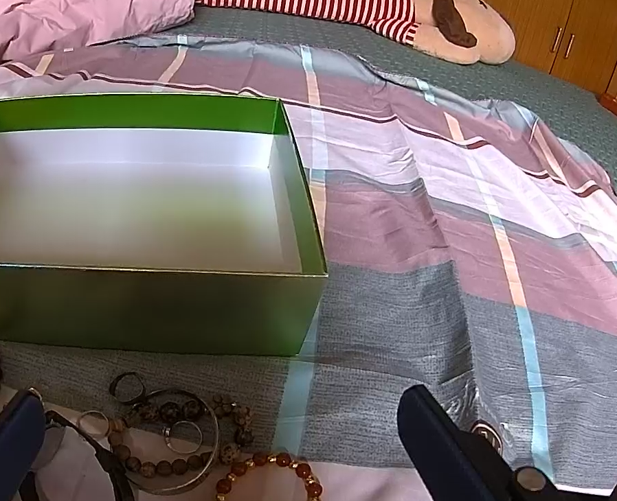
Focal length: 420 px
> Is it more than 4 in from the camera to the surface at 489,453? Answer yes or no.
No.
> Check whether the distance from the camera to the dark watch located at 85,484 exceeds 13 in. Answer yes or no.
No.
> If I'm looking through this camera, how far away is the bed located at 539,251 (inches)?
15.7 in.
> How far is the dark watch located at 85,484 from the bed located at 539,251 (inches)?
17.3 in.
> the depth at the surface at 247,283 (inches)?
7.9 in.
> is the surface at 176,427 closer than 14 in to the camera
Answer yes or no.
Yes.
